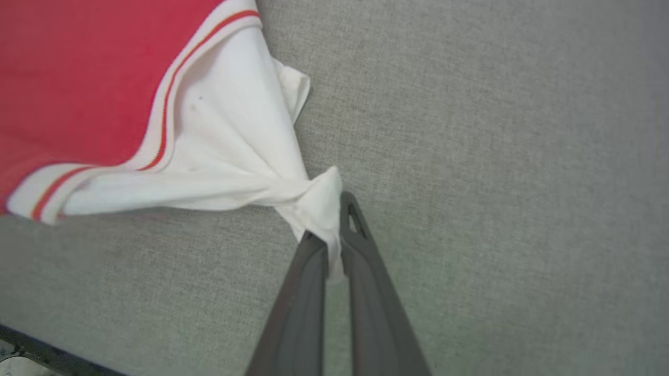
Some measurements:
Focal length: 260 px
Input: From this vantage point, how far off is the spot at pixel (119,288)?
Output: Estimated at 5.1 in.
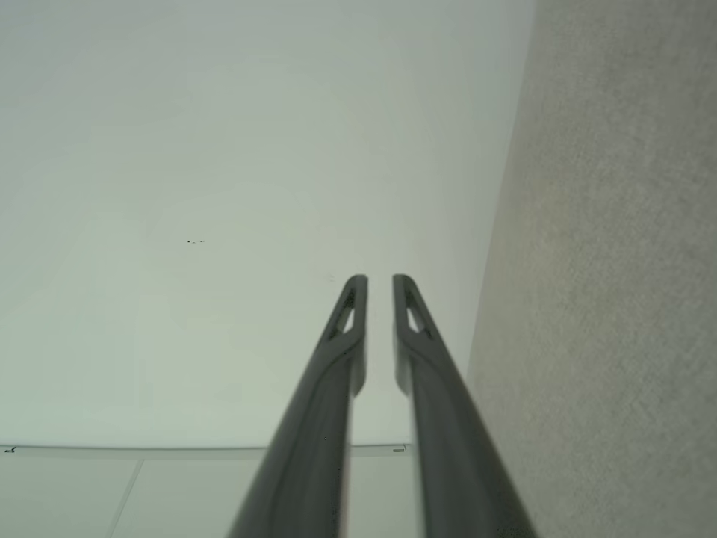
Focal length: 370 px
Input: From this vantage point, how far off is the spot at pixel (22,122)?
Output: Estimated at 21.4 in.
